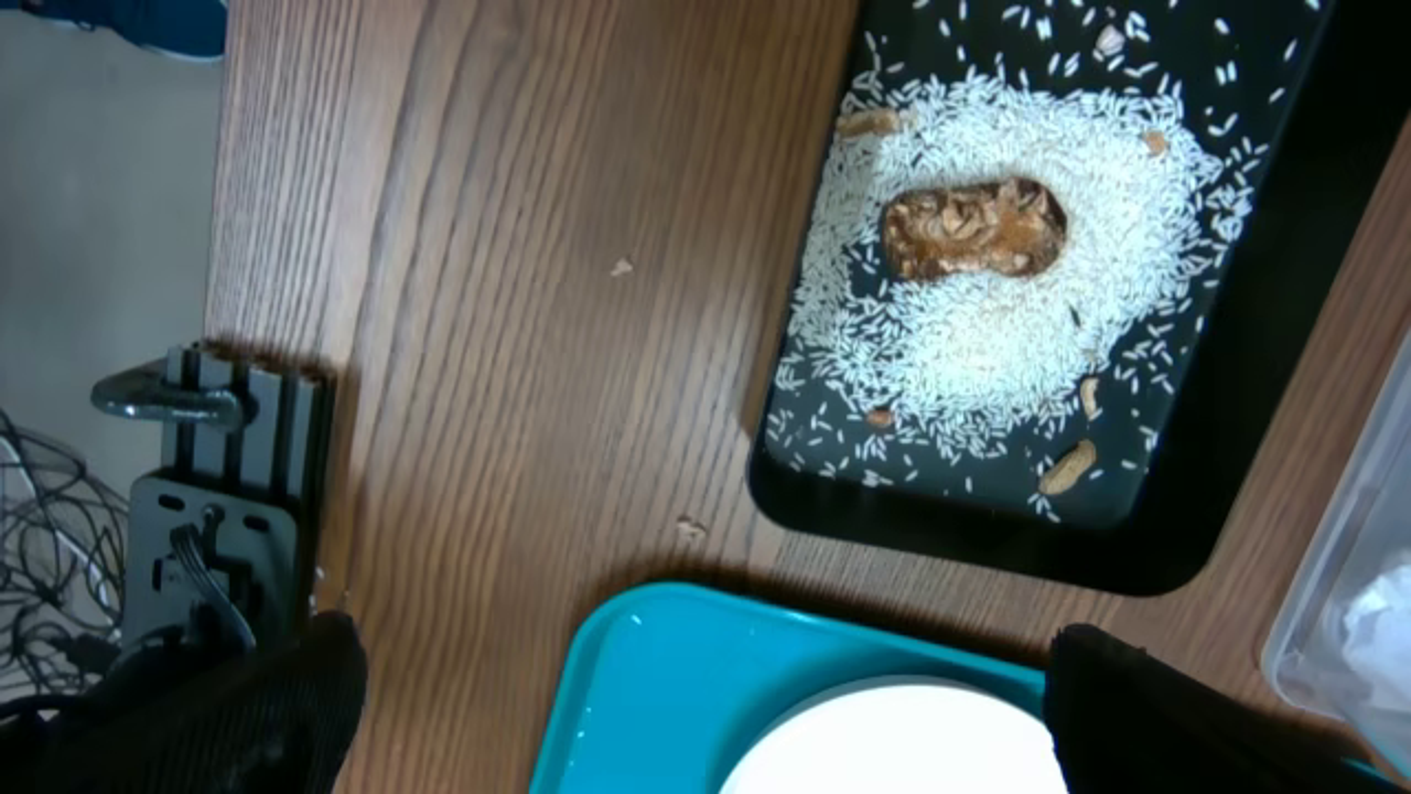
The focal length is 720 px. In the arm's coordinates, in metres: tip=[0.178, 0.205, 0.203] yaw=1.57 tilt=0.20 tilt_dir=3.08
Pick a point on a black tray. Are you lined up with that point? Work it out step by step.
Black tray: pixel (1134, 550)
Spot straight below the gripper: (698, 348)
Offset right in the picture ≈ 0.188 m
Offset up in the picture ≈ -0.082 m
Picture right, in the arm's axes = (cos(yaw), sin(yaw)) = (cos(1.57), sin(1.57)) = (0.001, 1.000)
Picture up, in the arm's axes = (-sin(yaw), cos(yaw)) = (-1.000, 0.001)
Move = offset right × picture right + offset up × picture up = 0.188 × (0.001, 1.000) + (-0.082) × (-1.000, 0.001) = (0.082, 0.188) m
Target = tip + move = (0.178, 0.205) + (0.082, 0.188) = (0.260, 0.393) m
Length of the move = √(0.082² + 0.188²) = 0.205 m
Lined up (within 0.02 m)? 0.205 ≥ 0.02, so no
